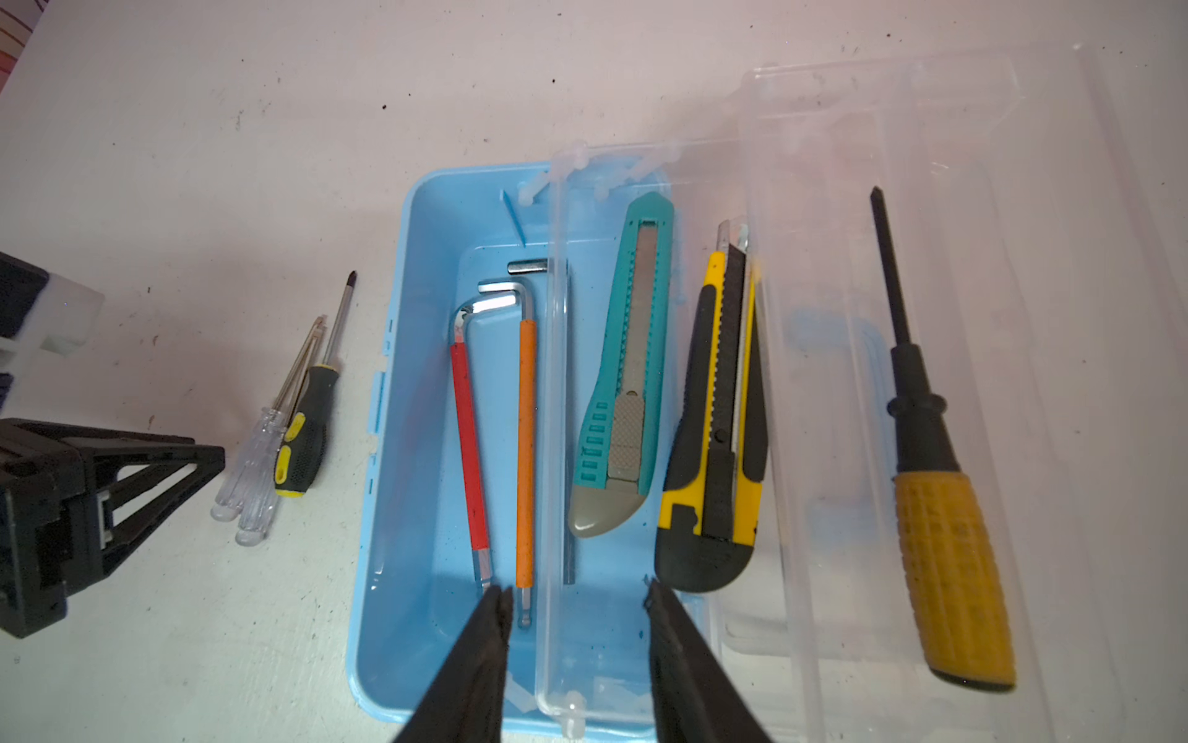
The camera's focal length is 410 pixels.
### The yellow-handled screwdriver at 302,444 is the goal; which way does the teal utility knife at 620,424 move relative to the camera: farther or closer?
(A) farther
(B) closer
A

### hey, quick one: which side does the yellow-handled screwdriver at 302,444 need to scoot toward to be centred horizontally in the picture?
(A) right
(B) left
A

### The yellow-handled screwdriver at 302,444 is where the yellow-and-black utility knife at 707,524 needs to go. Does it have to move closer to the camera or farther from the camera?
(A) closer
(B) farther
B

